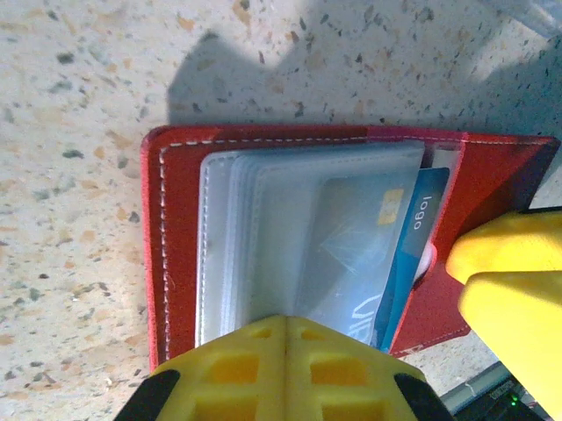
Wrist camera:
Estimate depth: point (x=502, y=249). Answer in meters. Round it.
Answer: Roughly 0.12 m.
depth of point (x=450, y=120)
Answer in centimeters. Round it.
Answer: 12 cm, roughly.
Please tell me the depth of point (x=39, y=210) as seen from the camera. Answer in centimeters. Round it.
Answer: Around 6 cm.
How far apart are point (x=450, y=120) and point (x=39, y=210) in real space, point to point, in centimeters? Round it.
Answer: It's about 12 cm.
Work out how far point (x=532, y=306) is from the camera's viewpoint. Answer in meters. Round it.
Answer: It's 0.09 m away.
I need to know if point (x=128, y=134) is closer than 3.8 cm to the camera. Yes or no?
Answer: no
